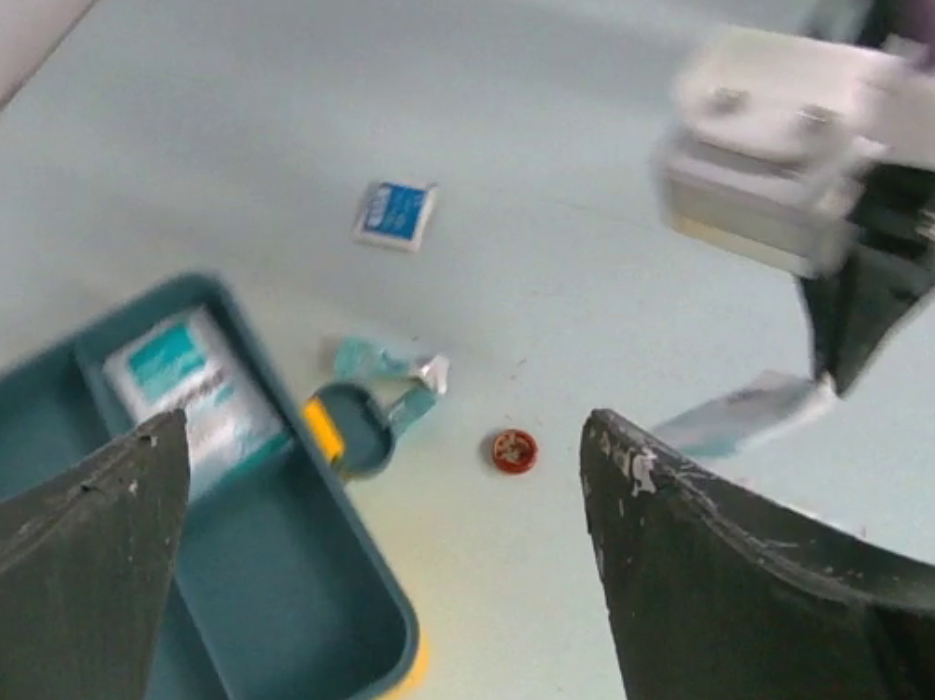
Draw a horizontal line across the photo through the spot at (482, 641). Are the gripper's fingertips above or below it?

above

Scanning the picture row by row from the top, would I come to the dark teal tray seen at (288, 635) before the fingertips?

no

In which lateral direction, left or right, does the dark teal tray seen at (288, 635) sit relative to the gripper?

left

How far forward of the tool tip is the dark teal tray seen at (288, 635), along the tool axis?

about 3.9 centimeters

